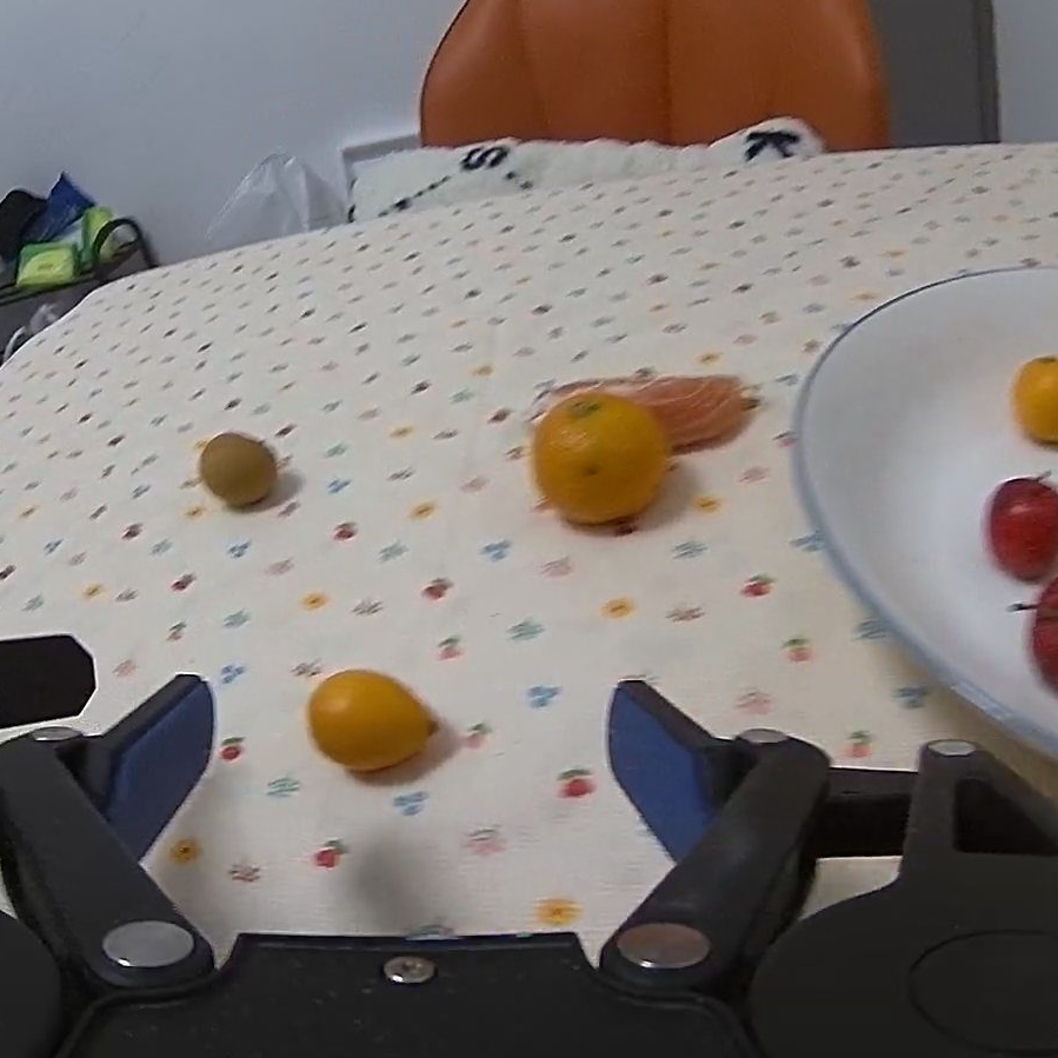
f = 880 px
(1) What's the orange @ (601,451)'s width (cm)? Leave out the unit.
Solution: 3.9
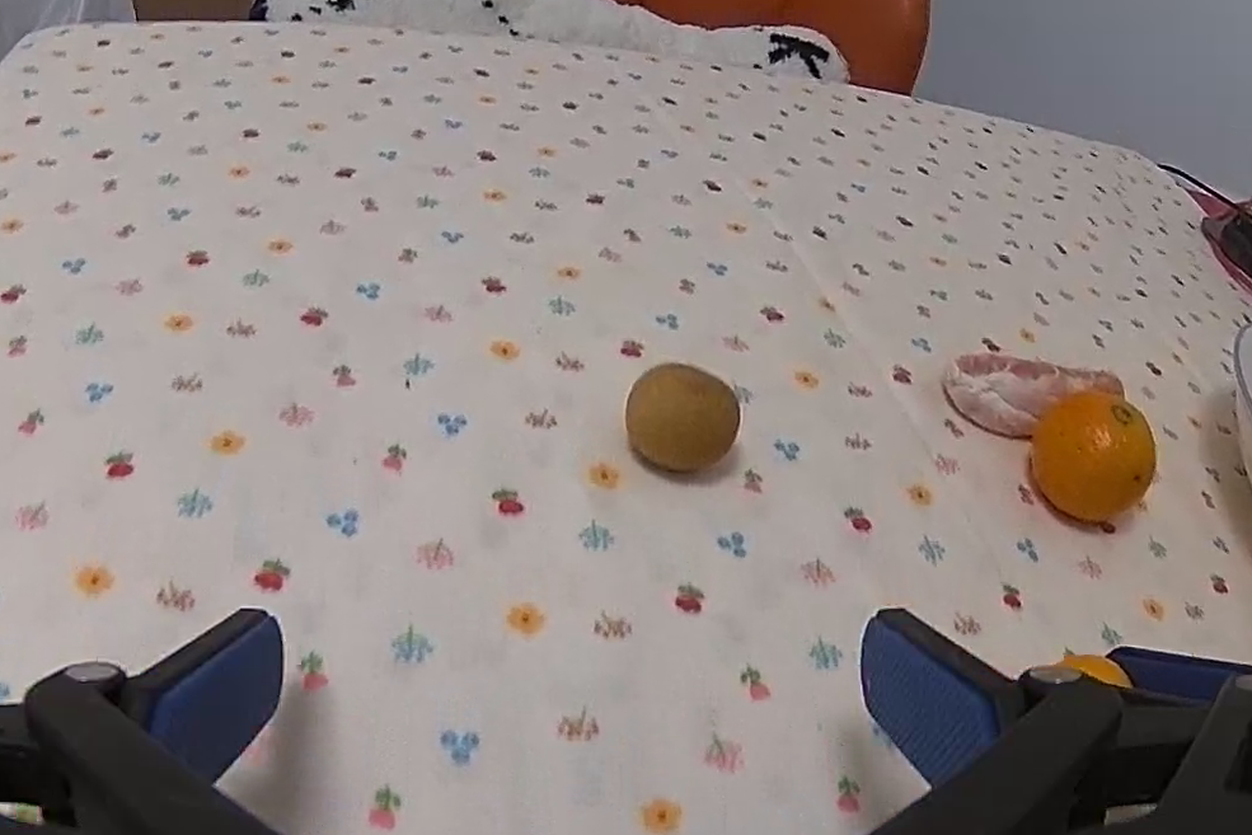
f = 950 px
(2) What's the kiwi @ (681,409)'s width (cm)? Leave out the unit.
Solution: 2.8
